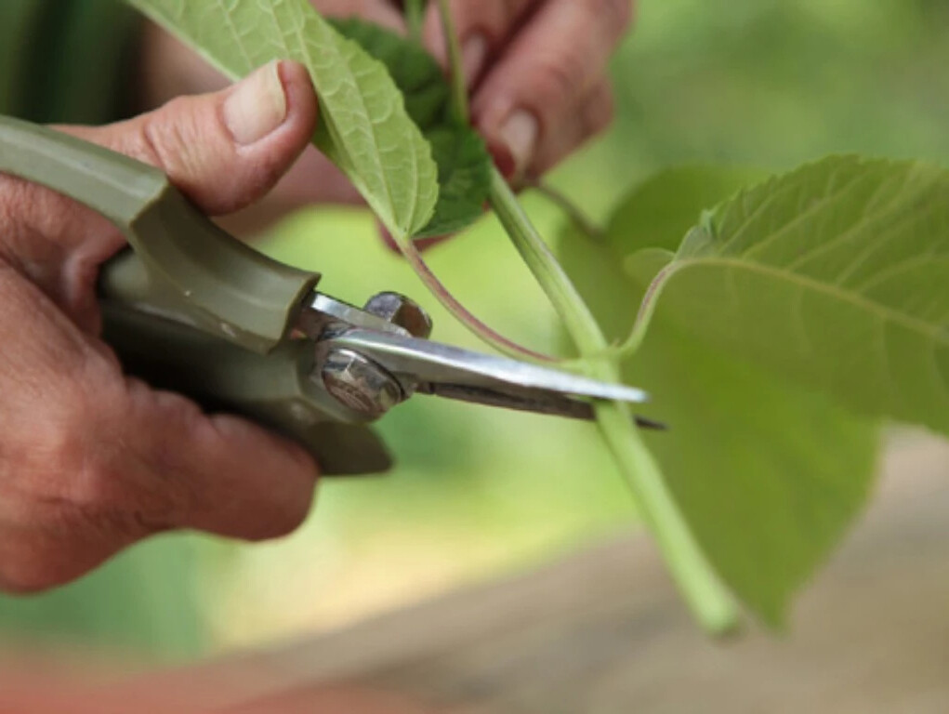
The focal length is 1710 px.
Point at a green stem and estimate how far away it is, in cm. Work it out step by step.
Position in the image: (619, 425)
Endpoints: (497, 174), (721, 629)
Apparent size = sqrt((721 - 497)**2 + (629 - 174)**2) = 507 px
Real size ~ 8.5 cm
Depth = focal length * real size / apparent size = 1710 * 8.5 / 507 = 28.7 cm
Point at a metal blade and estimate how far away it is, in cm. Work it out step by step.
Position in the image: (475, 368)
Endpoints: (326, 340), (645, 400)
Apparent size = sqrt((645 - 326)**2 + (400 - 340)**2) = 325 px
Real size ~ 5.7 cm
Depth = focal length * real size / apparent size = 1710 * 5.7 / 325 = 30.0 cm
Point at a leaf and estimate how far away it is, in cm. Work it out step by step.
Position in the image: (726, 411)
Endpoints: (624, 203), (810, 575)
Apparent size = sqrt((810 - 624)**2 + (575 - 203)**2) = 416 px
Real size ~ 10.1 cm
Depth = focal length * real size / apparent size = 1710 * 10.1 / 416 = 41.5 cm
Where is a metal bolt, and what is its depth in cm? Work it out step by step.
Position in the image: (361, 384)
Endpoints: (323, 361), (396, 404)
Apparent size = sqrt((396 - 323)**2 + (404 - 361)**2) = 85 px
Real size ~ 1.6 cm
Depth = focal length * real size / apparent size = 1710 * 1.6 / 85 = 32.2 cm
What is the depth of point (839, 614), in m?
0.524
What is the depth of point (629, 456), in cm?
28.6
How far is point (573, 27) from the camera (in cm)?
49.5
